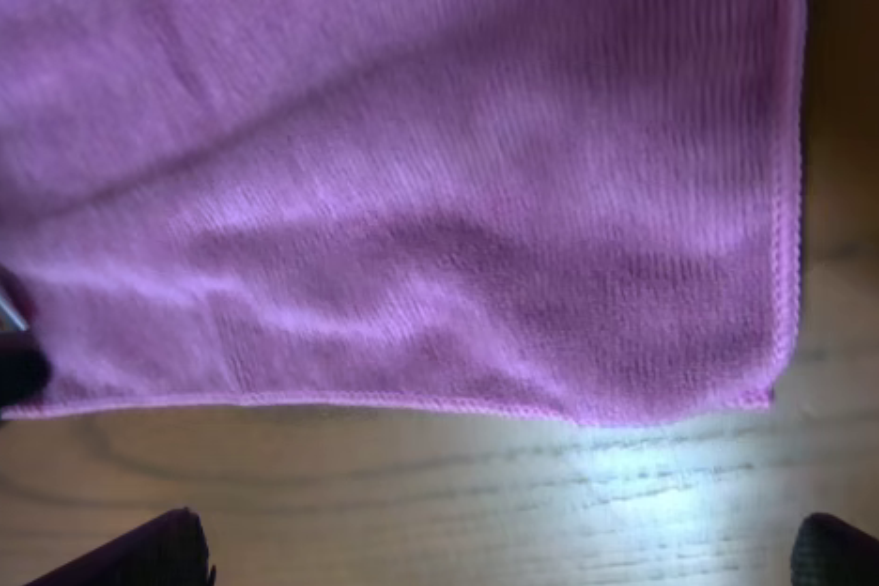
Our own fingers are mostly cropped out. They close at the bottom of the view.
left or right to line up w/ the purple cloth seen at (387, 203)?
Left
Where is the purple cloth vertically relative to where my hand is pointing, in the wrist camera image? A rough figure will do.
Up: 4 centimeters
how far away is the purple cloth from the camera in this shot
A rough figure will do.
About 16 centimeters
